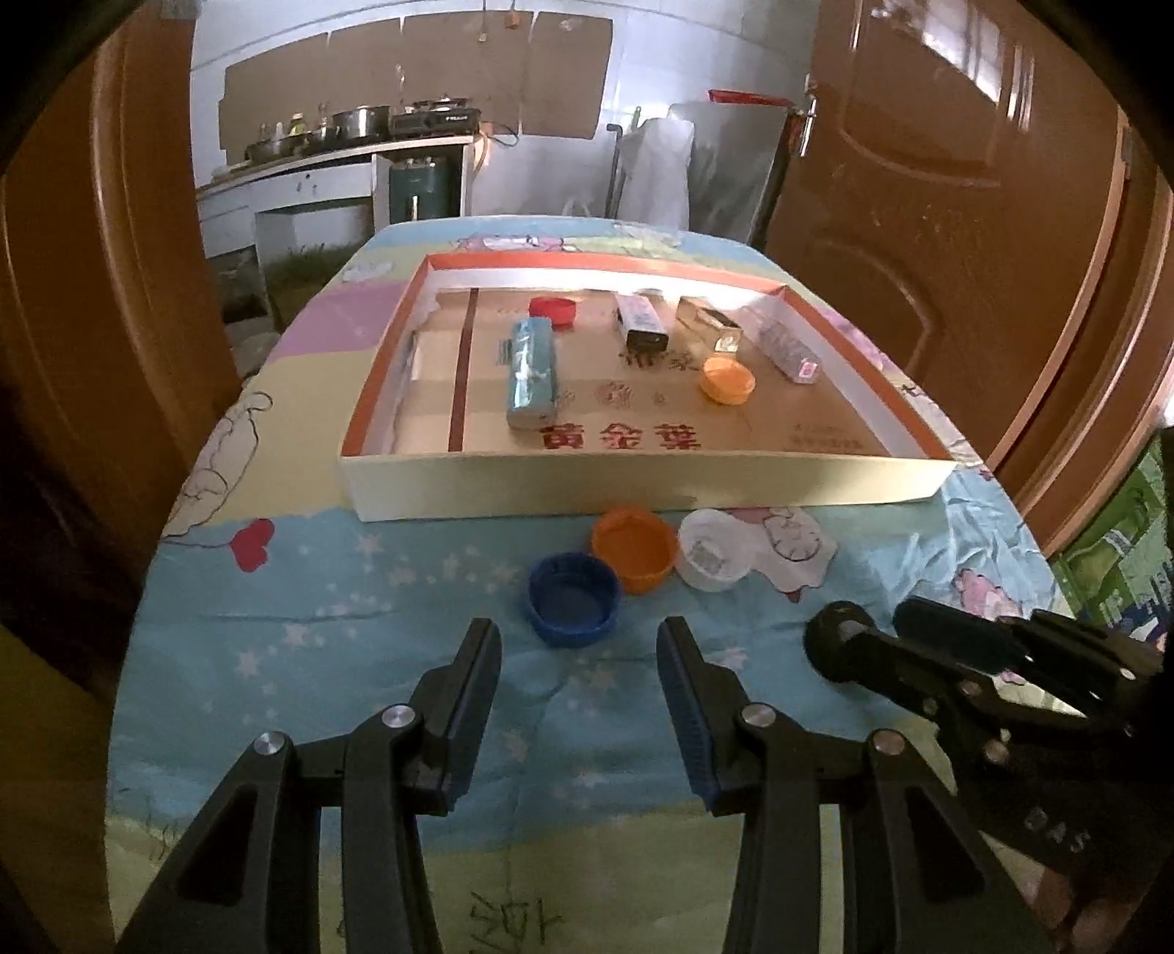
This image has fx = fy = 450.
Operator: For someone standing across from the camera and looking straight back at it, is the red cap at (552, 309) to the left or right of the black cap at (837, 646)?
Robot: Right.
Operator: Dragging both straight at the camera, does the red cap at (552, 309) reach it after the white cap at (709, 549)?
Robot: Yes.
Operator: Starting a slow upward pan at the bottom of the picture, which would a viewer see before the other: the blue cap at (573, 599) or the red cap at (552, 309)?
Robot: The blue cap.
